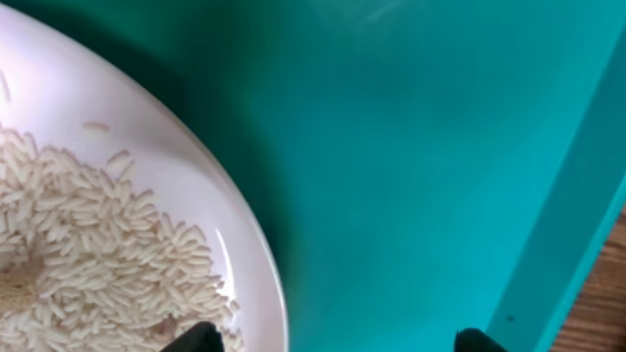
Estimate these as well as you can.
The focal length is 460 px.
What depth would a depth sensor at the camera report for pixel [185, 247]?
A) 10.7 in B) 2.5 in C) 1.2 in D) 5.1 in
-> D) 5.1 in
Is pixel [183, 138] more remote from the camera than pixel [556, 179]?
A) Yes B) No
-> B) No
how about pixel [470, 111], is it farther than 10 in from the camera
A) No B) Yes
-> A) No
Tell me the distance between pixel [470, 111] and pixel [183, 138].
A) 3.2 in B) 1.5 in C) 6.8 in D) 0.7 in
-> A) 3.2 in
